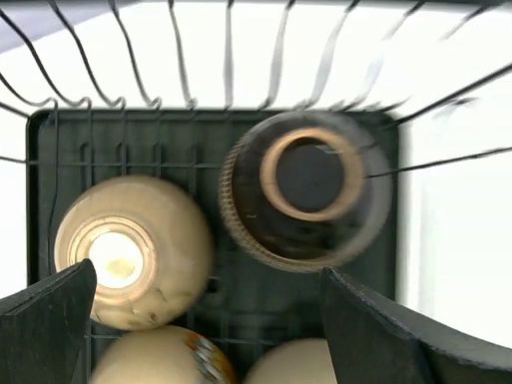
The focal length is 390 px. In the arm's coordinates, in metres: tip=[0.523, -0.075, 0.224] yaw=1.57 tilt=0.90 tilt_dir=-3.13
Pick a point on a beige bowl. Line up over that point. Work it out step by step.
Beige bowl: at (142, 230)
Going straight down, the gripper lands at: (220, 253)
Offset right in the image ~ -0.044 m
Offset up in the image ~ 0.018 m
Image right, in the arm's axes = (cos(yaw), sin(yaw)) = (cos(1.57), sin(1.57)) = (0.001, 1.000)
Image up, in the arm's axes = (-sin(yaw), cos(yaw)) = (-1.000, 0.001)
Move = offset right * image right + offset up * image up = -0.044 * (0.001, 1.000) + 0.018 * (-1.000, 0.001) = (-0.018, -0.044) m
Target = tip + move = (0.523, -0.075) + (-0.018, -0.044) = (0.505, -0.119) m
Distance to move = sqrt((-0.018)**2 + (-0.044)**2) = 0.048 m
Already lined up (within 0.02 m)? 0.048 >= 0.02, so no
